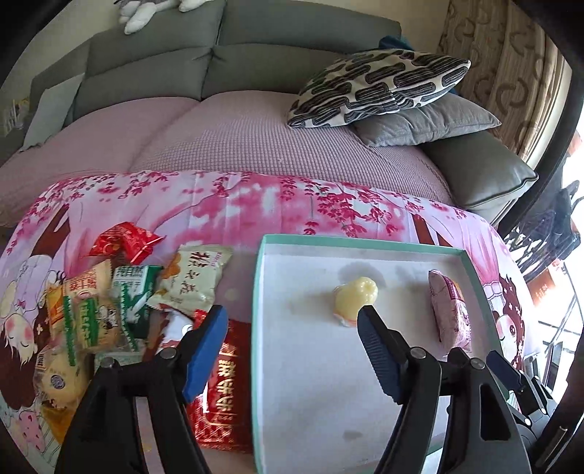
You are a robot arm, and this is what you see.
Camera-to-pixel 365,171 range? Reply in plain English.
Approximately 385 millimetres.
Is pixel 326,162 in front of pixel 398,210, as seen from the camera? Answer yes or no.
No
Compare the depth of pixel 332,244 and pixel 332,179; which is closer to the camera? Reply in plain English.
Pixel 332,244 is closer to the camera.
